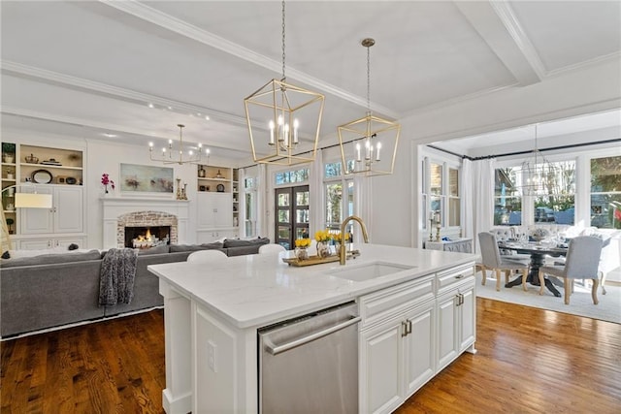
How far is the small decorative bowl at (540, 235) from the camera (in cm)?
545.5
